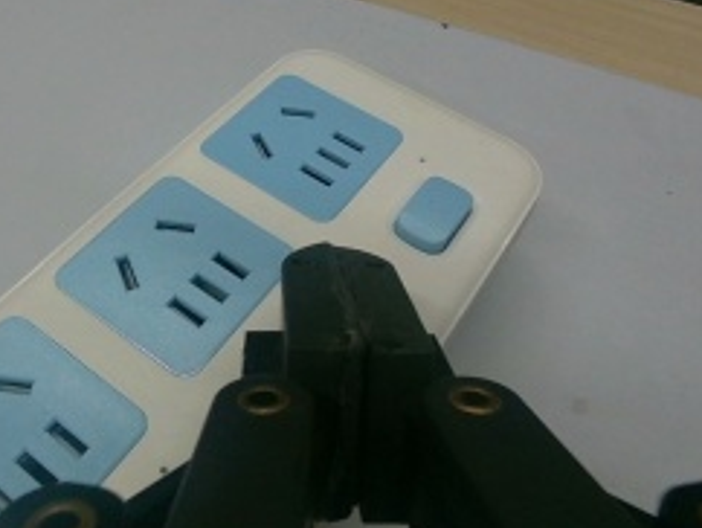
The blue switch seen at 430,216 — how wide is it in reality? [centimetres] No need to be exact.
1
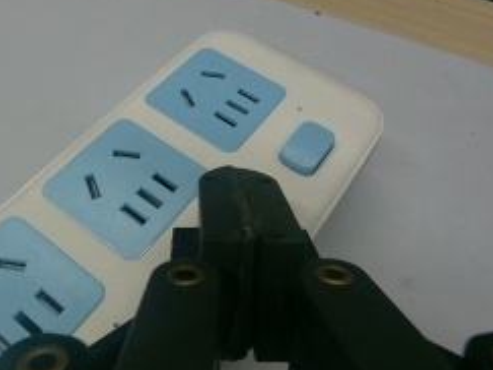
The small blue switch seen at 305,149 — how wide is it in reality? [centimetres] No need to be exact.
1
